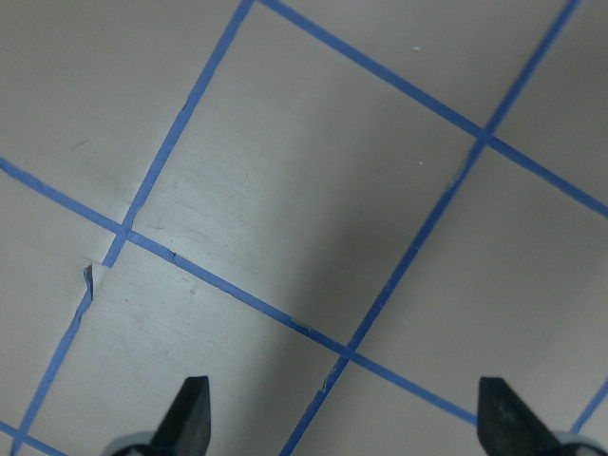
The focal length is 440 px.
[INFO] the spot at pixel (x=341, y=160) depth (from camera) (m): 0.422
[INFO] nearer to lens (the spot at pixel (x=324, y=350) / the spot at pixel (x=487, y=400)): spot at pixel (x=487, y=400)
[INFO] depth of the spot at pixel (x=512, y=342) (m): 0.450
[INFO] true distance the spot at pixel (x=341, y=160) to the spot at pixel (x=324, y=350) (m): 0.193
